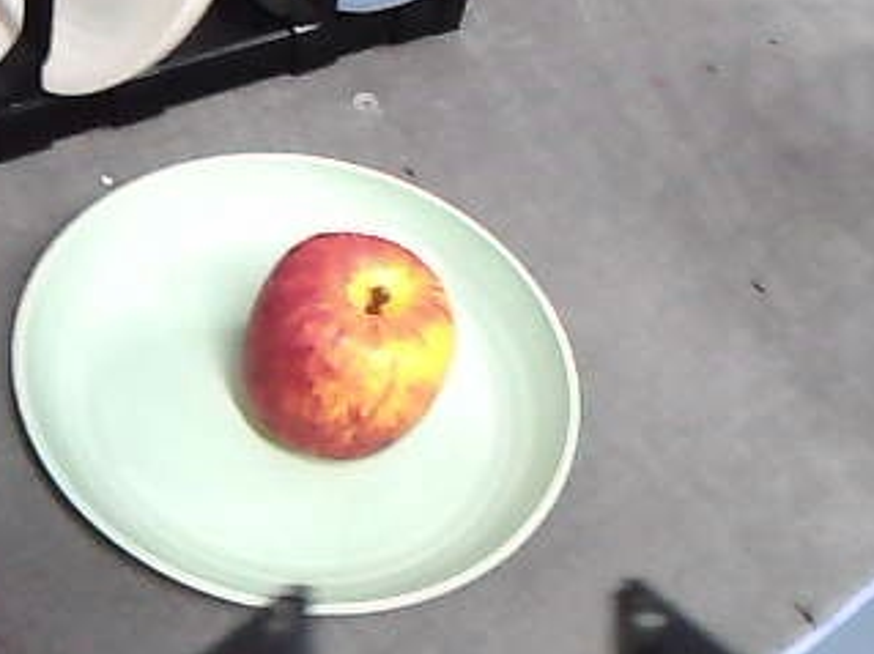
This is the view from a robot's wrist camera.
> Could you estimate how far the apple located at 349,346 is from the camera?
Around 16.1 in.
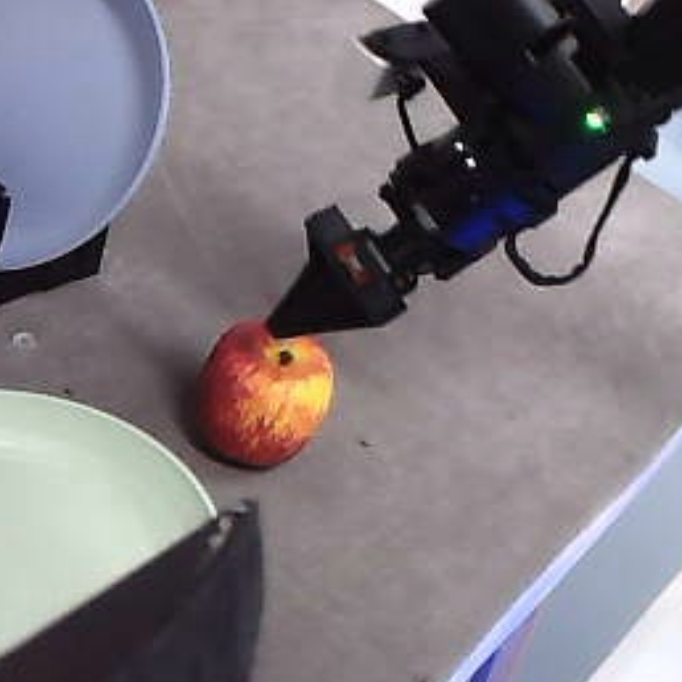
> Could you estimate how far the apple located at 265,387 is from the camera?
Around 25.0 in.
